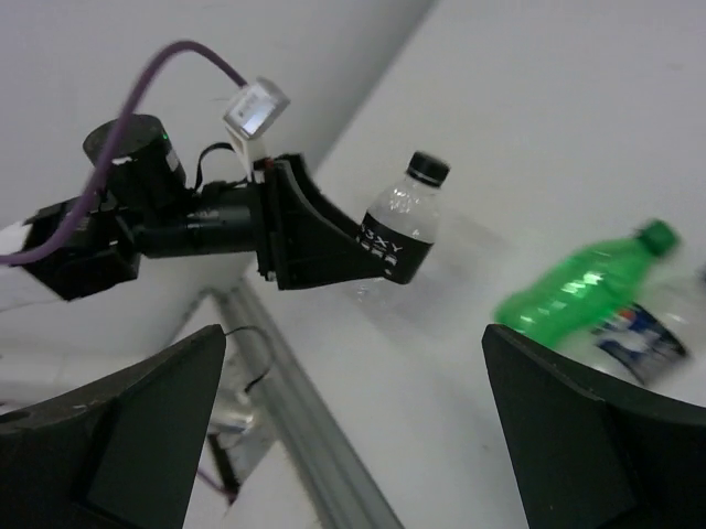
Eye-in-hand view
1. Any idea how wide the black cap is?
Roughly 2.2 cm
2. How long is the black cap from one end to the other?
Roughly 3.2 cm
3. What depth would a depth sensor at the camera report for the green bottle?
Roughly 36.6 cm
